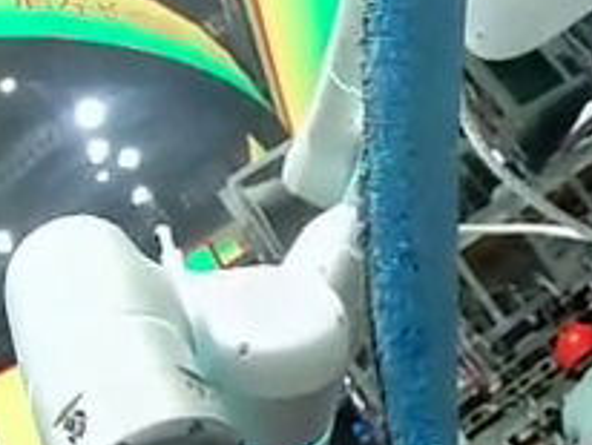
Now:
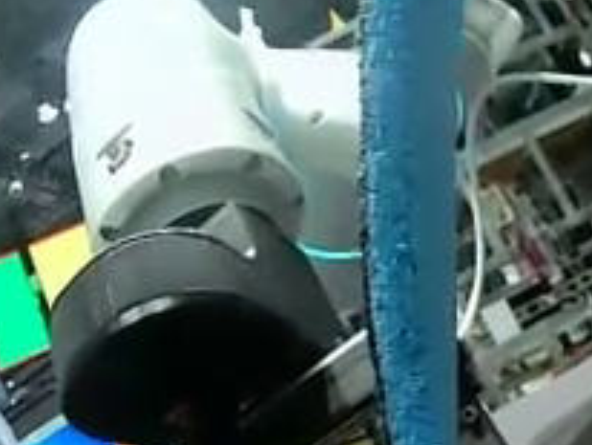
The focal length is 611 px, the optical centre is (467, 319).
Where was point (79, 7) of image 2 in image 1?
[2, 142]
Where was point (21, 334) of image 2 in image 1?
out of view
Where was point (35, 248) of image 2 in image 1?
out of view
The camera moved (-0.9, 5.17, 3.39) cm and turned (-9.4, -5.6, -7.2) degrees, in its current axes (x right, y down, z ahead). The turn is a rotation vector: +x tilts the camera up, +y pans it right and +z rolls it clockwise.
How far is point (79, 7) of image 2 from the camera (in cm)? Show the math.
In image 1: (2, 142)
Lens distortion: too large to triangulate
Depth: about 416.0 cm
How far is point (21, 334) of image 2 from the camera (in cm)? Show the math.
In image 1: out of view, so can't triangulate
Depth: about 559.1 cm
